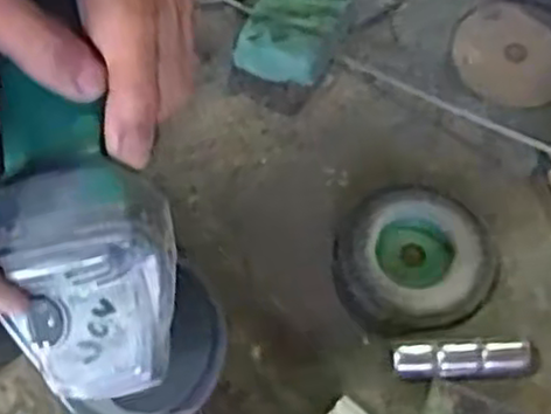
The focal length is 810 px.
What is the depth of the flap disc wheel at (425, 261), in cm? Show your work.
Edge pixels: (333, 263), (498, 264)
Actual size ≈ 10.3 cm
Apparent size = √((498 − 333)² + (264 − 263)²) = 165 px
Depth = focal length × actual size ÷ apparent size = 810 × 10.3 ÷ 165 = 50.6 cm
